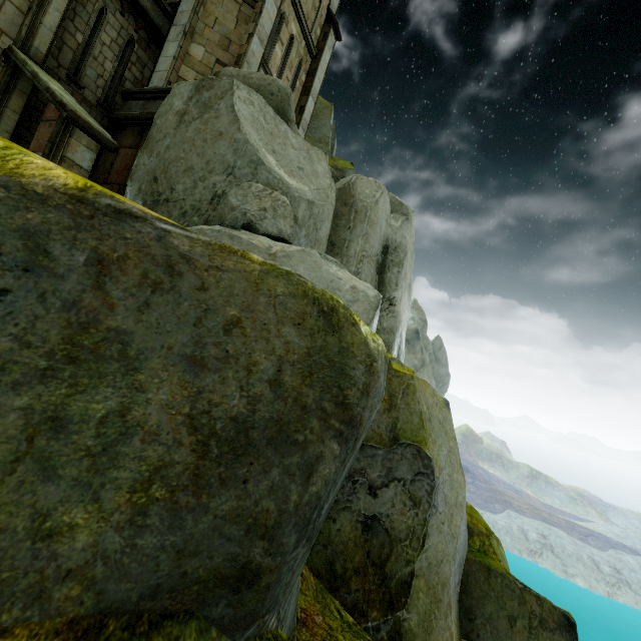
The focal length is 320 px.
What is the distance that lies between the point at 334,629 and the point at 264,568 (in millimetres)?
2743

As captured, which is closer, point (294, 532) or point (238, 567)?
point (238, 567)

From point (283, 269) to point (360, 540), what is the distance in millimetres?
8520

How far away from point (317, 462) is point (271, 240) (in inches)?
228

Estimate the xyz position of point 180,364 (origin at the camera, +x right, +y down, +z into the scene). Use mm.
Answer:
(-415, 129, 953)

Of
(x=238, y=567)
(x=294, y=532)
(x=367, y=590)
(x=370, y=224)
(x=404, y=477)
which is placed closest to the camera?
(x=238, y=567)

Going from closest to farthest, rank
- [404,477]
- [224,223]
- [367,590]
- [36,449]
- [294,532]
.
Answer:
[36,449] → [294,532] → [224,223] → [367,590] → [404,477]

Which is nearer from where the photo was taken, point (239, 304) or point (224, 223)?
point (239, 304)

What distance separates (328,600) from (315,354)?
3.73 metres

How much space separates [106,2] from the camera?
922cm

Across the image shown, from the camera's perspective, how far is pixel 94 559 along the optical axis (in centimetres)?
75

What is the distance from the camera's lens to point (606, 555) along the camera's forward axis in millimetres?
40406

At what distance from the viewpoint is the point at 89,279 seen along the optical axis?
91 centimetres

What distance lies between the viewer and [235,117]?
7383 millimetres

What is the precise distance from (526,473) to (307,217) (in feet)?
262

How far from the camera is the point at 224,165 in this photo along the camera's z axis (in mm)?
7168

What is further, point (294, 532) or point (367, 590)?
point (367, 590)

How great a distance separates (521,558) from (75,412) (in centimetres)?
5334

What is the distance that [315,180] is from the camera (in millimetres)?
9320

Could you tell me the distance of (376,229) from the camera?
12203 mm

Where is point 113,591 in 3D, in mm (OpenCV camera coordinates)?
(-480, 629, 744)

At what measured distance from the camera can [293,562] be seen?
101cm

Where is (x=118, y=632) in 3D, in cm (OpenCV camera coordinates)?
(-46, 71, 73)
